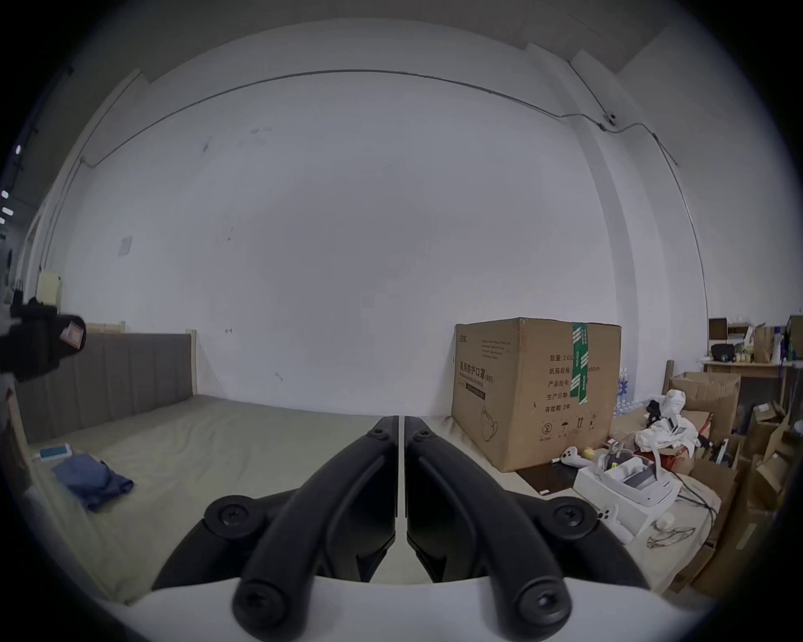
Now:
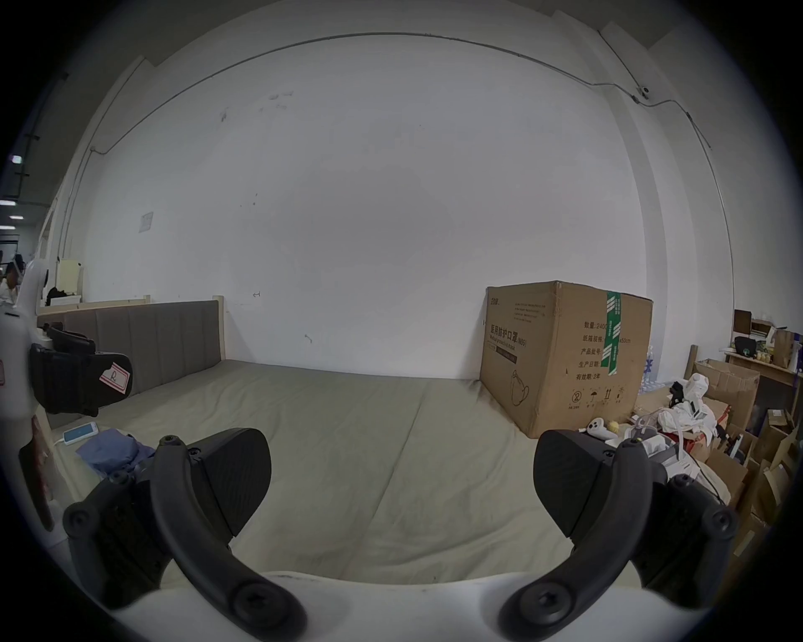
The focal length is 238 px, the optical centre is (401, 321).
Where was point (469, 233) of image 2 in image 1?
[437, 272]
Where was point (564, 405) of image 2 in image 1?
[534, 438]
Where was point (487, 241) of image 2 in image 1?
[454, 279]
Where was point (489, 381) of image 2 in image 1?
[460, 417]
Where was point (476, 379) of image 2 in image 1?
[447, 415]
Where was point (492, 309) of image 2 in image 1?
[461, 346]
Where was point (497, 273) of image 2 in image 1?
[465, 310]
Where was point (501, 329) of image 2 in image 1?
[469, 366]
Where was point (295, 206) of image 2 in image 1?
[268, 243]
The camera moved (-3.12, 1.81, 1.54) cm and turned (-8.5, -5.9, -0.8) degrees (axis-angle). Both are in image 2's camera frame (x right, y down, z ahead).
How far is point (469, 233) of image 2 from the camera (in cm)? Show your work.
Same point in image 1: (437, 272)
Lens distortion: small
Without the rotation = (437, 272) rotated by (8.5, 5.9, 0.8) degrees = (466, 233)
Shift in x = 466 - 469 = -3 px, too small to triangulate
Depth ≈ 115.8 cm
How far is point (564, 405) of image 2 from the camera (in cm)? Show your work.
Same point in image 1: (534, 438)
Lens distortion: too large to triangulate
Depth ≈ 61.6 cm
